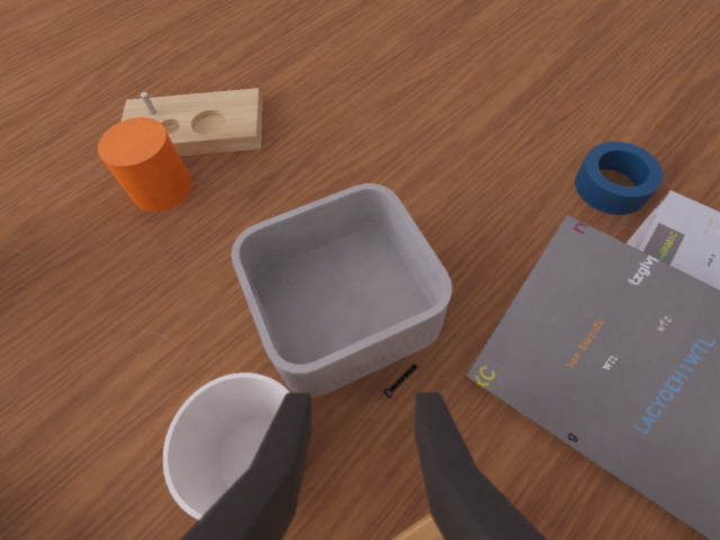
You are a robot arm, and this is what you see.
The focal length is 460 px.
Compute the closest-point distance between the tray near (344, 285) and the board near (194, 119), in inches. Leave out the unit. 4.0
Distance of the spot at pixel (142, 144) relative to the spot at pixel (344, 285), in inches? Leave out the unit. 6.2
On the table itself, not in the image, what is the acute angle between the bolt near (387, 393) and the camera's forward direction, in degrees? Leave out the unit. 51
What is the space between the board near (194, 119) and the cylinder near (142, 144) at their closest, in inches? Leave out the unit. 0.3
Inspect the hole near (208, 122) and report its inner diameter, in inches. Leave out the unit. 1.1
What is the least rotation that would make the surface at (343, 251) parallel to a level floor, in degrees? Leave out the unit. 0
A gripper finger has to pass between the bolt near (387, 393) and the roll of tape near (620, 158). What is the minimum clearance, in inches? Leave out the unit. 6.6
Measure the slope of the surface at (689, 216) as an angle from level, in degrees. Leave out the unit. 0
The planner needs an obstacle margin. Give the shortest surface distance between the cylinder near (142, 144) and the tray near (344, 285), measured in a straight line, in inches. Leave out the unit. 3.4
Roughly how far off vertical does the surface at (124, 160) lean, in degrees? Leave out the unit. 88
